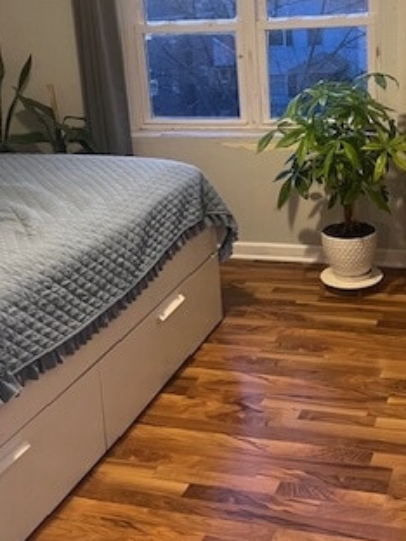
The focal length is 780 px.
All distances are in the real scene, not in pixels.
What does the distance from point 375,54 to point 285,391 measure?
1.80 metres

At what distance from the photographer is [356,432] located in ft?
8.53

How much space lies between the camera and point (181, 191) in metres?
3.07

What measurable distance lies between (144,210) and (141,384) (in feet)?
1.99

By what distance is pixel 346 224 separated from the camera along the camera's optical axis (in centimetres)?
372

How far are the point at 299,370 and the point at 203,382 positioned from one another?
0.37 metres

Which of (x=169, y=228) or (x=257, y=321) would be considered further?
(x=257, y=321)

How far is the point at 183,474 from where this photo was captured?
248cm

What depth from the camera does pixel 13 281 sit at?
7.09 feet

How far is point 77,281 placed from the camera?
2364 millimetres

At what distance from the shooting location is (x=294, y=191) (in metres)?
4.05

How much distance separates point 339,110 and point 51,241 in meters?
1.62

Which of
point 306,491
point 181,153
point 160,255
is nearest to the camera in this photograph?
point 306,491

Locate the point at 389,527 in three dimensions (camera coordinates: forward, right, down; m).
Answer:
(2.17, 0.51, 0.69)

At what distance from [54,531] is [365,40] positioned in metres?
2.67

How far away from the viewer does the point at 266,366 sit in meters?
3.09

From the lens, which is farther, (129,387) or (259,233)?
(259,233)

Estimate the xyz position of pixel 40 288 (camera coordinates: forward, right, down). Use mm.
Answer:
(2222, -448, 46)

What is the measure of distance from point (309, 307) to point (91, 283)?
4.72 ft

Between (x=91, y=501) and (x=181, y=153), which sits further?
(x=181, y=153)

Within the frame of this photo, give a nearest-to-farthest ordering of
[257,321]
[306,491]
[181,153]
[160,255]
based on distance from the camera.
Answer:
[306,491], [160,255], [257,321], [181,153]

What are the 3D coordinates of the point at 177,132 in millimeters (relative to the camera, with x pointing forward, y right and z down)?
(4235, -138, -758)

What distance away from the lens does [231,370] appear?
3086 mm
